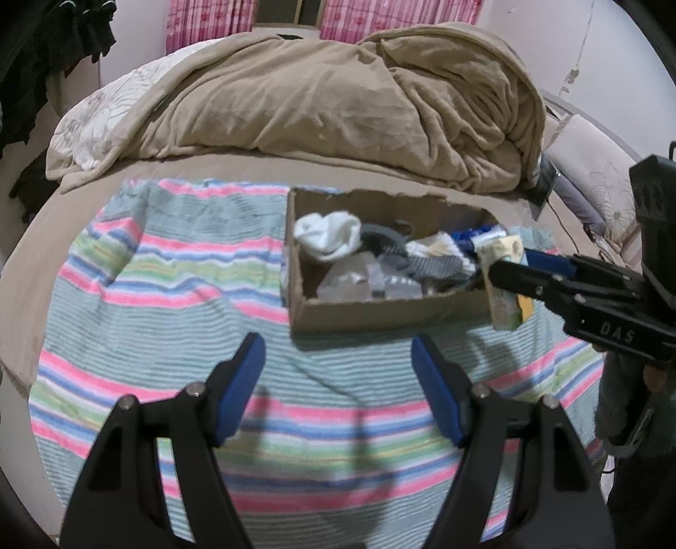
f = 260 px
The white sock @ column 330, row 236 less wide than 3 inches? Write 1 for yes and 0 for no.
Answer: 1
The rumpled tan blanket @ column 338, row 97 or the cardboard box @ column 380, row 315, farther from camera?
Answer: rumpled tan blanket
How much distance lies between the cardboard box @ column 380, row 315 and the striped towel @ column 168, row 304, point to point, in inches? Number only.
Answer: 7.8
